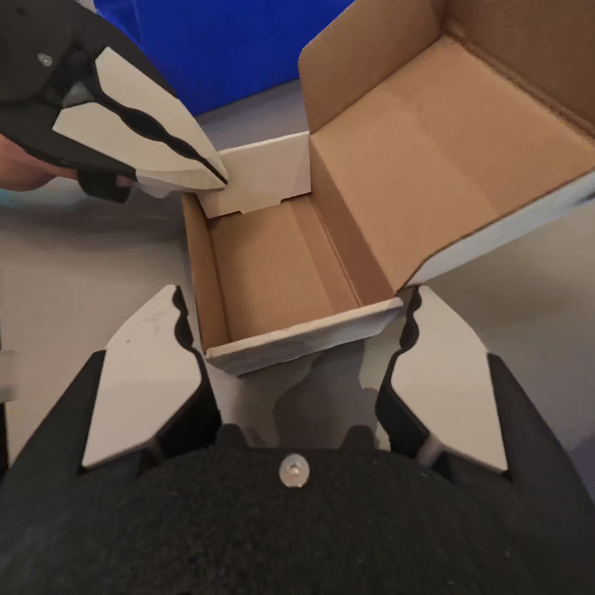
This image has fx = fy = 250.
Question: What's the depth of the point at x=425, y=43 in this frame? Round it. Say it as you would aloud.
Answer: Sixteen centimetres.

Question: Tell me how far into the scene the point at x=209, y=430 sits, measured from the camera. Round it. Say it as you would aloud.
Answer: Fifteen centimetres.

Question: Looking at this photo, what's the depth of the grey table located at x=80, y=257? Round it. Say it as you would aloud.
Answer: Twenty-one centimetres.

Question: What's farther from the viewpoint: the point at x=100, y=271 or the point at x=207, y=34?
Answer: The point at x=207, y=34.

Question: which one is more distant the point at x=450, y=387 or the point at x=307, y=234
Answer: The point at x=307, y=234.

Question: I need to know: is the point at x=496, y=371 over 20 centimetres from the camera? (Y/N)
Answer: N.

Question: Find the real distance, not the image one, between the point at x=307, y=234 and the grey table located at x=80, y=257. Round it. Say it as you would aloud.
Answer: Twenty centimetres.

